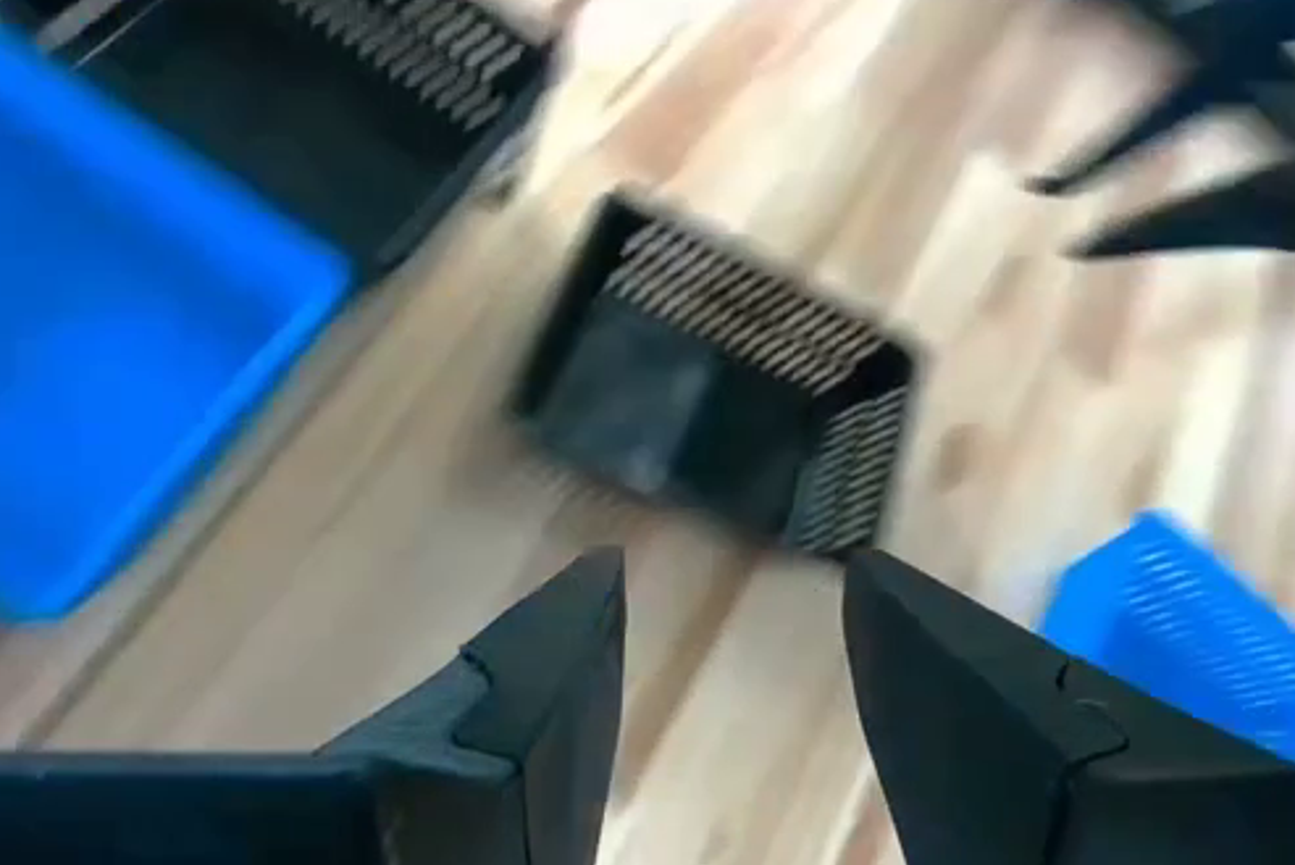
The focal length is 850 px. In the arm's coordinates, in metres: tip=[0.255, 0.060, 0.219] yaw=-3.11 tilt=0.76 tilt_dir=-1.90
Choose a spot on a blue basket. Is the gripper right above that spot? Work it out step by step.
Blue basket: at (1154, 613)
Spot straight below the gripper: (503, 698)
Error right in the image ≈ 0.320 m
Error up in the image ≈ 0.043 m
Image right, in the arm's axes = (cos(yaw), sin(yaw)) = (cos(-3.11), sin(-3.11)) = (-1.000, -0.032)
Image up, in the arm's axes = (-sin(yaw), cos(yaw)) = (0.032, -1.000)
Move = error right × image right + error up × image up = 0.320 × (-1.000, -0.032) + 0.043 × (0.032, -1.000) = (-0.319, -0.053) m
Target = tip + move = (0.255, 0.060) + (-0.319, -0.053) = (-0.064, 0.007) m
Distance to move = √((-0.319)² + (-0.053)²) = 0.323 m
Lined up (within 0.02 m)? 0.323 ≥ 0.02, so no
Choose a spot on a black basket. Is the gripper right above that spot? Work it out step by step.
Black basket: at (710, 390)
Spot straight below the gripper: (503, 698)
Error right in the image ≈ 0.087 m
Error up in the image ≈ 0.139 m
Image right, in the arm's axes = (cos(yaw), sin(yaw)) = (cos(-3.11), sin(-3.11)) = (-1.000, -0.032)
Image up, in the arm's axes = (-sin(yaw), cos(yaw)) = (0.032, -1.000)
Move = error right × image right + error up × image up = 0.087 × (-1.000, -0.032) + 0.139 × (0.032, -1.000) = (-0.083, -0.142) m
Target = tip + move = (0.255, 0.060) + (-0.083, -0.142) = (0.172, -0.082) m
Distance to move = √((-0.083)² + (-0.142)²) = 0.164 m
Lined up (within 0.02 m)? 0.164 ≥ 0.02, so no
